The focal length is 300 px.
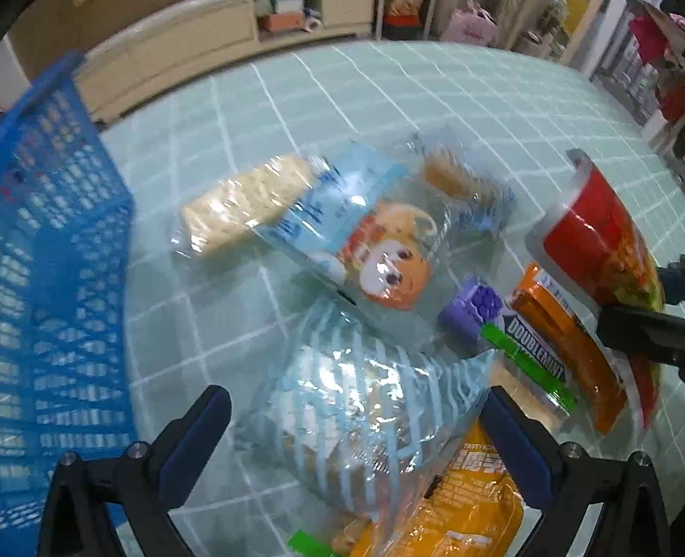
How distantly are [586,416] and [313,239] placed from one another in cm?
16.8

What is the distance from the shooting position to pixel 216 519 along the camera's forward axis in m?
0.090

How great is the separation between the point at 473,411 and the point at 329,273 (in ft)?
0.238

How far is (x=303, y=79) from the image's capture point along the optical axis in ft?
0.704

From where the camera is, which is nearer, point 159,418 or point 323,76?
point 159,418

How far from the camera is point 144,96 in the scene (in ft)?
0.728

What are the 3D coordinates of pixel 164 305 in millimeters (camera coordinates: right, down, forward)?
(-93, 13, 133)

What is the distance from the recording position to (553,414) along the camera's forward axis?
0.331 feet

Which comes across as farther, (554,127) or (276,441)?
(554,127)

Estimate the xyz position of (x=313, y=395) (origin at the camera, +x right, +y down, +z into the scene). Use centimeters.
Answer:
(-1.0, 3.9, 9.3)

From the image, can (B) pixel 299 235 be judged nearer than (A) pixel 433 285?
Yes

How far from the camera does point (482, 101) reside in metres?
0.211

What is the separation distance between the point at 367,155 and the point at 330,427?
11.4 cm

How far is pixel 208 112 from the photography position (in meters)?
0.200

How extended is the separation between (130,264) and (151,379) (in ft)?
0.234

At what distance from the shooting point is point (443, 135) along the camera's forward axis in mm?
184

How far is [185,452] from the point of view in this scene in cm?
6.5

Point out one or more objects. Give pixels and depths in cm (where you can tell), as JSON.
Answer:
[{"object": "clear blue-striped snack bag", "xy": [363, 410]}, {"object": "orange stick pack", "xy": [568, 343], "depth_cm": 11.1}, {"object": "cartoon-face bag", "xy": [377, 238], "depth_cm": 10.7}, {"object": "Doublemint gum pack", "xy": [535, 358], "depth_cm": 11.2}, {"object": "yellow pouch", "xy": [454, 530]}, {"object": "blue basket", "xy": [37, 267]}]
